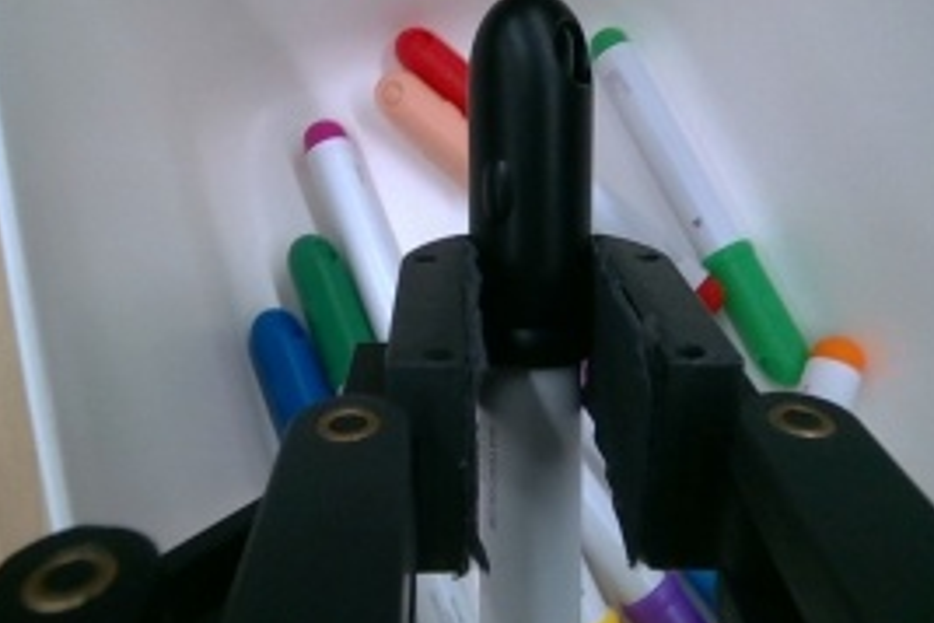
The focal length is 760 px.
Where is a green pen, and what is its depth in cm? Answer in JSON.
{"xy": [327, 288], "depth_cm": 22.1}
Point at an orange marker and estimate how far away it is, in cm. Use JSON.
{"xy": [421, 113], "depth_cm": 24.3}
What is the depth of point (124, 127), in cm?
15.4
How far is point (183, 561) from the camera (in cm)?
6.3
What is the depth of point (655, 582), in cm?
20.5
